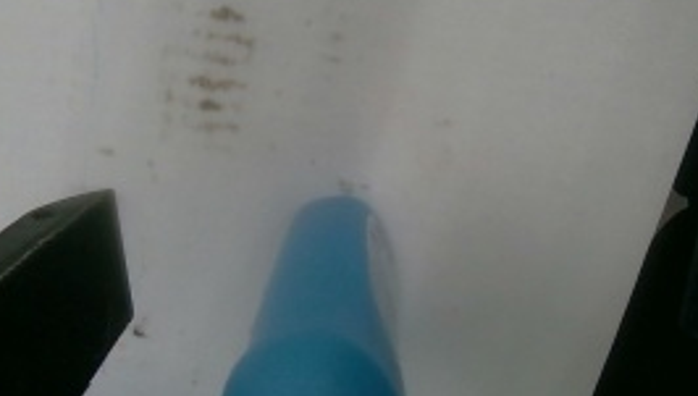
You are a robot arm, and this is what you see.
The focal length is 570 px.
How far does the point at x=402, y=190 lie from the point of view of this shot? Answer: 0.29 meters.
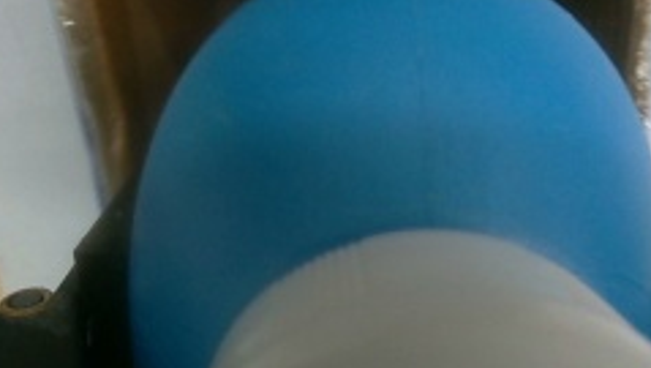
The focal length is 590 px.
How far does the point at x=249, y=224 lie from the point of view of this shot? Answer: 0.08 meters.
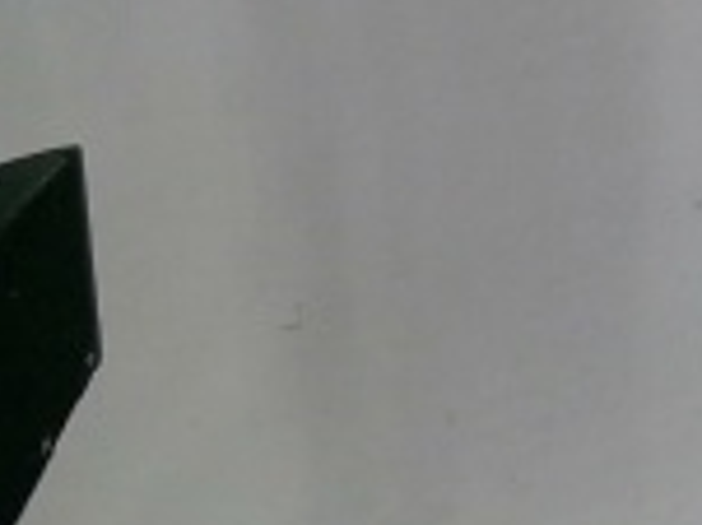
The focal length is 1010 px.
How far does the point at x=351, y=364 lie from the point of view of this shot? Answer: 0.28 meters.
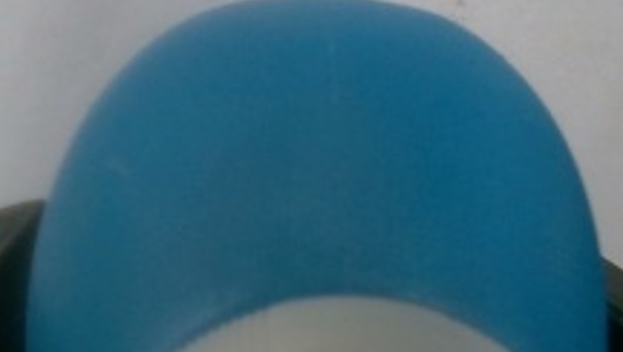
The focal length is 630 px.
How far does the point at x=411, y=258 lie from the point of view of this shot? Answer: 0.07 meters.
